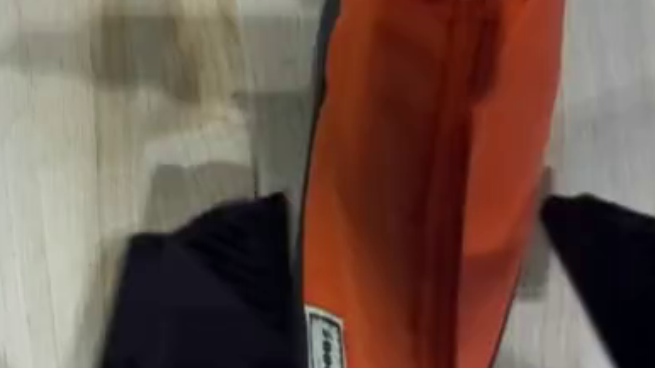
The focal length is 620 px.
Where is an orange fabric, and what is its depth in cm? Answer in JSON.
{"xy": [442, 63], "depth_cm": 18.4}
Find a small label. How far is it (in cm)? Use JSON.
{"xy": [324, 324], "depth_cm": 21.4}
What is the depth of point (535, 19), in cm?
19.5
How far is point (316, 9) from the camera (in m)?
0.262
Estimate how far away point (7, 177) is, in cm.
26.3
